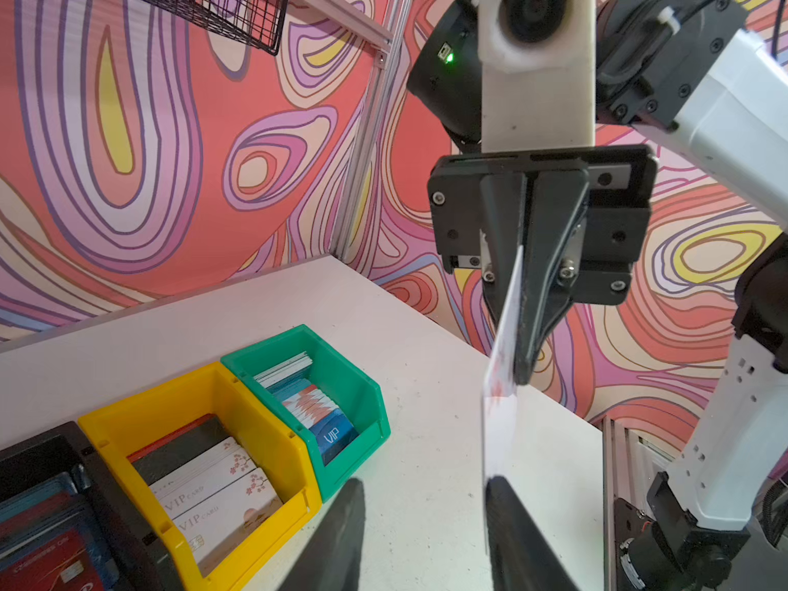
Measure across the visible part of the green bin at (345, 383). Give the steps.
True span ~ 18.6 cm
Edge pixels: (273, 337), (364, 461)
Span in the image = sqrt((364 - 273)**2 + (461 - 337)**2) = 154 px
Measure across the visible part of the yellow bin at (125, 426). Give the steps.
True span ~ 18.4 cm
Edge pixels: (162, 385), (268, 558)
Span in the image = sqrt((268 - 162)**2 + (558 - 385)**2) = 203 px
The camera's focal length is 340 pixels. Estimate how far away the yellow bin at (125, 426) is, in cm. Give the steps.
Distance = focal length * true span / span in the image = 340 * 18.4 / 203 = 30.8 cm
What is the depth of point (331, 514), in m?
0.08
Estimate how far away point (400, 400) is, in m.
0.55
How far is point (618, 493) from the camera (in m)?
0.55
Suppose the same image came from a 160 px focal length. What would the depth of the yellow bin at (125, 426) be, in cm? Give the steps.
Distance = focal length * true span / span in the image = 160 * 18.4 / 203 = 14.5 cm
